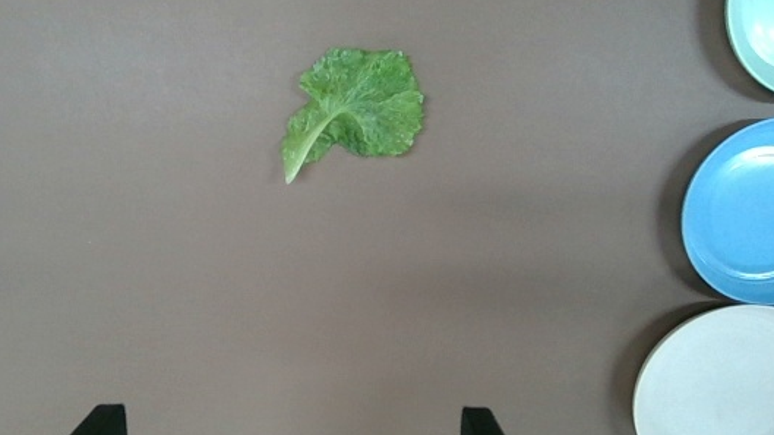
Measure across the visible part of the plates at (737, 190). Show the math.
Real size: about 17.9 cm
Edge pixels: (737, 132), (737, 300)
Apparent size = 300 - 132 = 168 px
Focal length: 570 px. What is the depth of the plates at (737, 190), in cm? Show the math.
Depth = focal length * real size / apparent size = 570 * 17.9 / 168 = 60.7 cm
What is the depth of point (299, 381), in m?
0.65
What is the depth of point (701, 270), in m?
0.60
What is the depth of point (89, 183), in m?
0.62
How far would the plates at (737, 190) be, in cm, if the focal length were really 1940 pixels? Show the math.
Depth = focal length * real size / apparent size = 1940 * 17.9 / 168 = 206.7 cm
